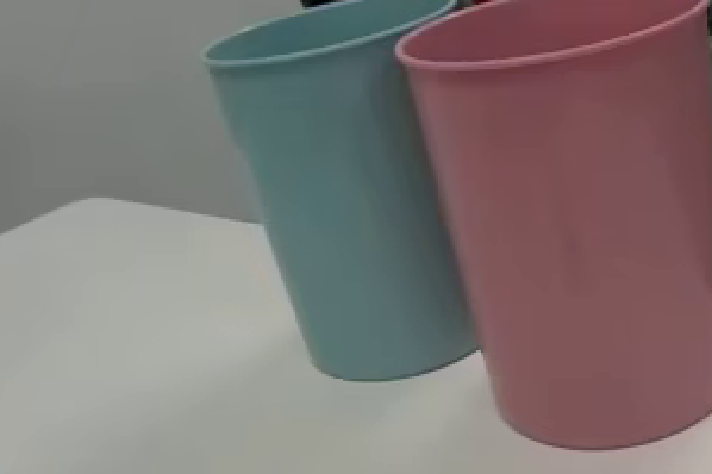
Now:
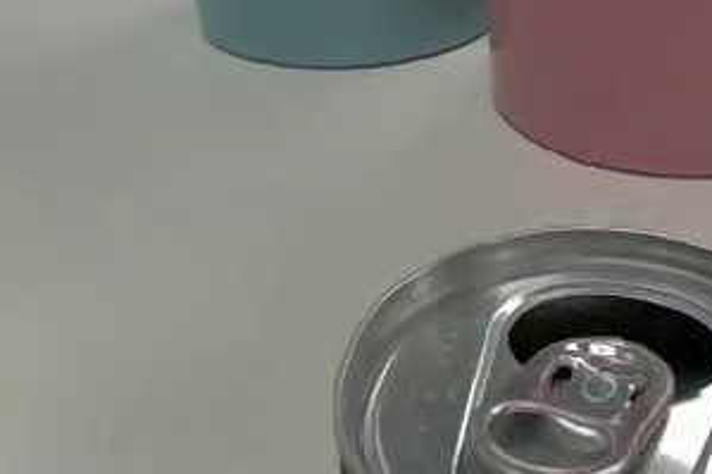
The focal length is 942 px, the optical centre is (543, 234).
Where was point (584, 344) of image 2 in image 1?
out of view
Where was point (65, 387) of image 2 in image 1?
out of view
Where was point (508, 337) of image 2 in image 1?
out of view
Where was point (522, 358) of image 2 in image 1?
out of view
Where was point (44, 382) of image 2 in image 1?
out of view
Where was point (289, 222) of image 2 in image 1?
out of view
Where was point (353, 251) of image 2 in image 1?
out of view
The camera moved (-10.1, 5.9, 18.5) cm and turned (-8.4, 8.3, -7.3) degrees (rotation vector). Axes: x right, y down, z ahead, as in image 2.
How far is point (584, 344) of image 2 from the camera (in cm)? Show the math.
Same point in image 1: out of view, so can't triangulate
Depth ≈ 10.0 cm
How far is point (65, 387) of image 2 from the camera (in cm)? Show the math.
Same point in image 1: out of view, so can't triangulate
Depth ≈ 24.0 cm
